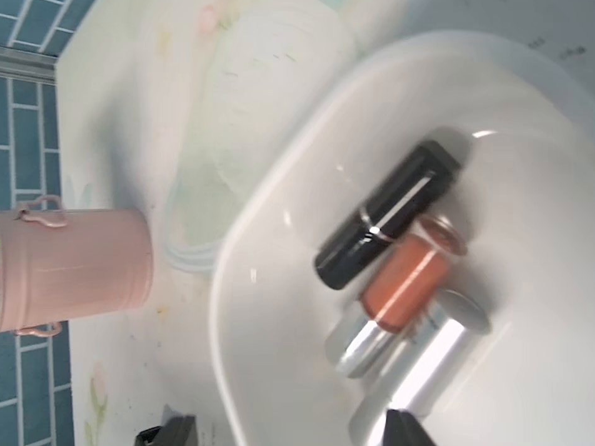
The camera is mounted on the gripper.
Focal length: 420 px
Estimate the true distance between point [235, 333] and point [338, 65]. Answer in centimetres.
13.7 cm
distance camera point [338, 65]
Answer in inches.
8.7 in
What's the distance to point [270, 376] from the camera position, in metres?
0.194 m
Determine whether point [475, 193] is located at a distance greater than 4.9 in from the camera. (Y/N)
Y
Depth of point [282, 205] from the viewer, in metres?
0.177 m
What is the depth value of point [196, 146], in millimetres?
323 mm
